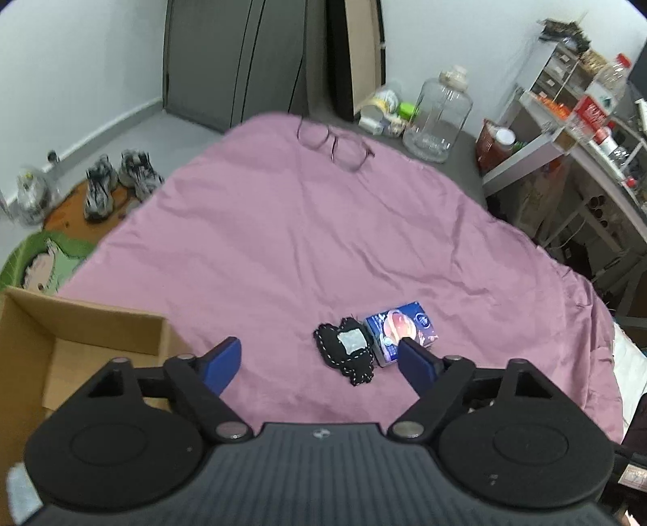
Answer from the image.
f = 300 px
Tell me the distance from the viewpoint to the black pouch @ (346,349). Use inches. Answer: 11
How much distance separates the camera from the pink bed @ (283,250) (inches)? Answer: 13
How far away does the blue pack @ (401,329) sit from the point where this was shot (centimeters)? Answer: 30
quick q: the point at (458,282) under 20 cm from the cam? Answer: no
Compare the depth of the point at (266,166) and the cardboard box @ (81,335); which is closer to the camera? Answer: cardboard box @ (81,335)
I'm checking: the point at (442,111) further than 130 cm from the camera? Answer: no
